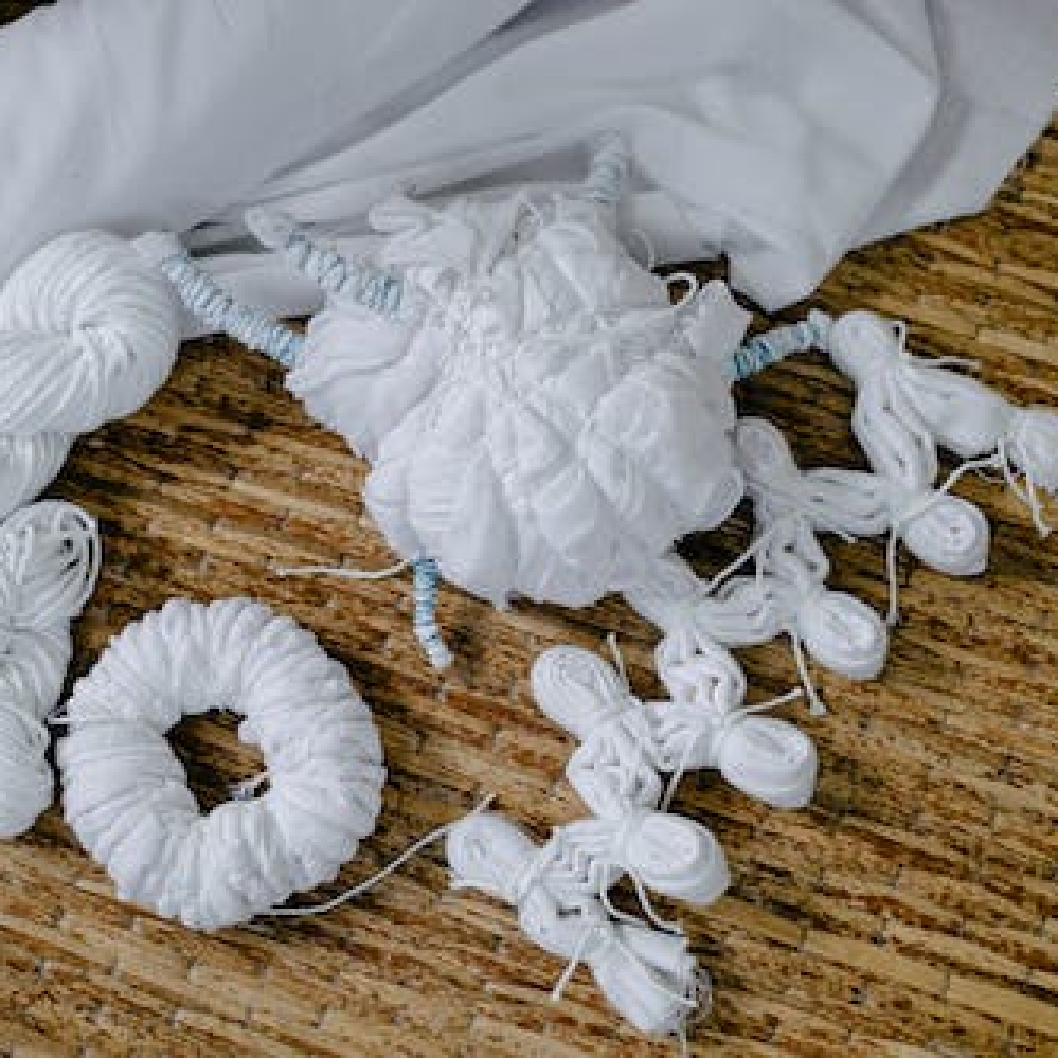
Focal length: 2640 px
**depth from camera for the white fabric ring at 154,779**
around 944 mm

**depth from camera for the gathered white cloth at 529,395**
around 928 mm

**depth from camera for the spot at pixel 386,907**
around 960 mm

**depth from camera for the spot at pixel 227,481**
around 1013 mm

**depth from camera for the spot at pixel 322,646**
around 993 mm

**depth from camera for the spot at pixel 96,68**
around 977 mm

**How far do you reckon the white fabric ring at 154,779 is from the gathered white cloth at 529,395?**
around 192 mm

